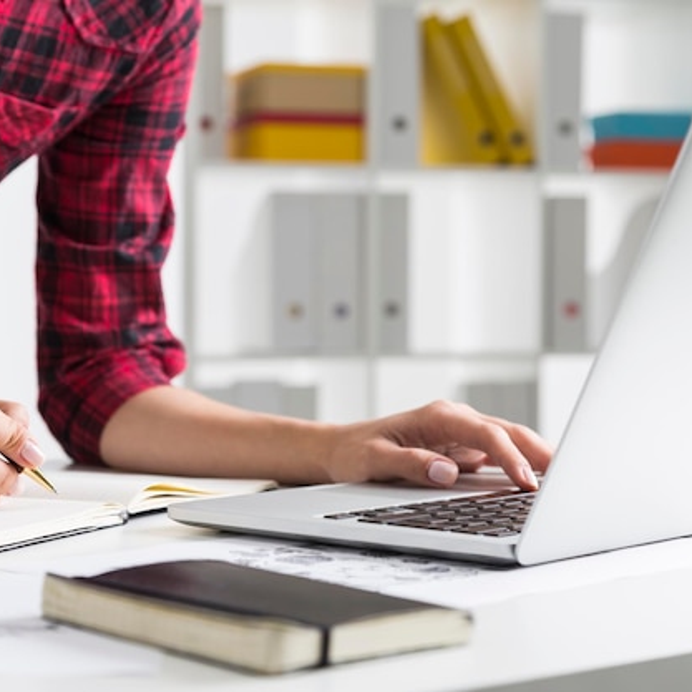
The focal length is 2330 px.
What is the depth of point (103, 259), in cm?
192.1
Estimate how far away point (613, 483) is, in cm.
125.4
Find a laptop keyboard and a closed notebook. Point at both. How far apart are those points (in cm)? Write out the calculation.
Laptop keyboard: at (455, 513), depth ≈ 138.2 cm
Closed notebook: at (251, 616), depth ≈ 104.3 cm
Offset in the image plane ≈ 12.4 cm
Depth offset = 138.2 − 104.3 = 33.9 cm
Distance = √(offset in the image plane² + depth offset²) = √(12.4² + 33.9²) = 36.1 cm
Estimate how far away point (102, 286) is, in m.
1.92
